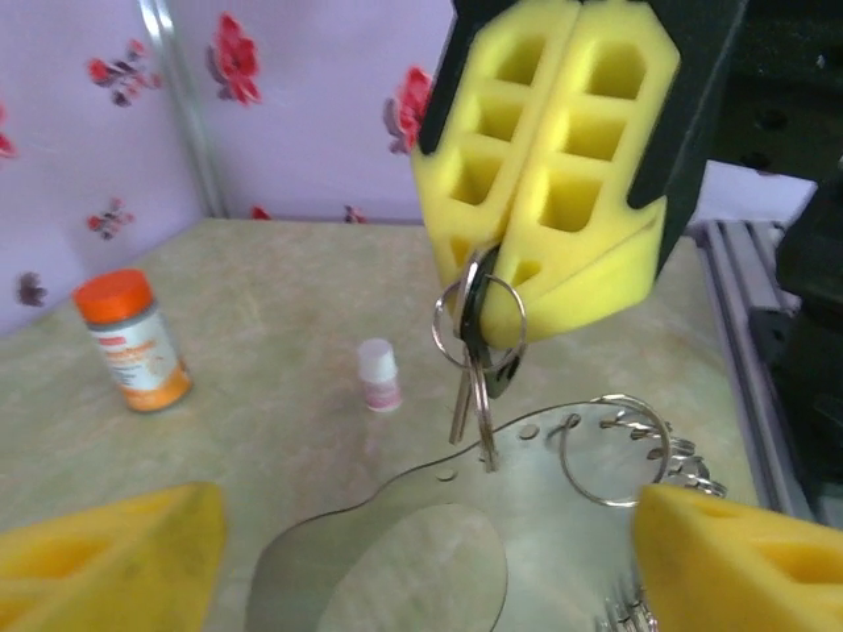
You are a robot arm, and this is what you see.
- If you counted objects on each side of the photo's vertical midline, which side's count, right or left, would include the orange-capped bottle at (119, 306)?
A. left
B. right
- A. left
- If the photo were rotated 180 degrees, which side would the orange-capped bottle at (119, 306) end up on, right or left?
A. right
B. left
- A. right
